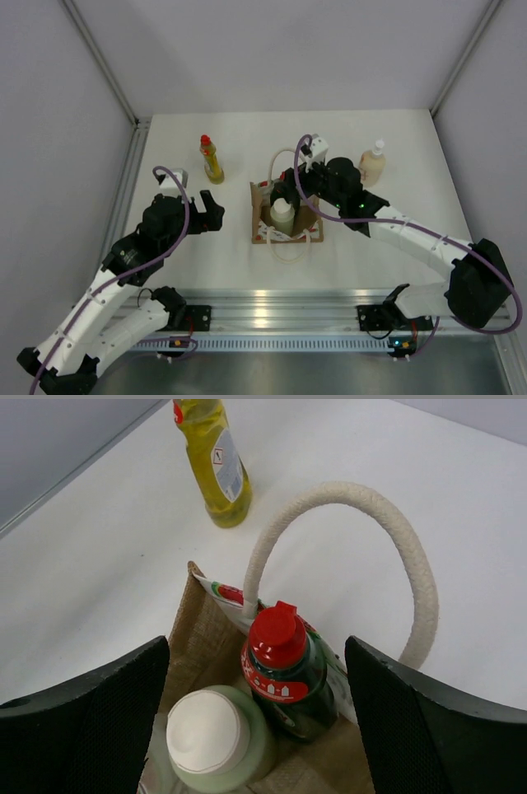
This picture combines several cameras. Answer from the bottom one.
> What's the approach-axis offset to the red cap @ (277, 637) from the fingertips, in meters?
roughly 0.006 m
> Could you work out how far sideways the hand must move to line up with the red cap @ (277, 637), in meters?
right: 0.011 m
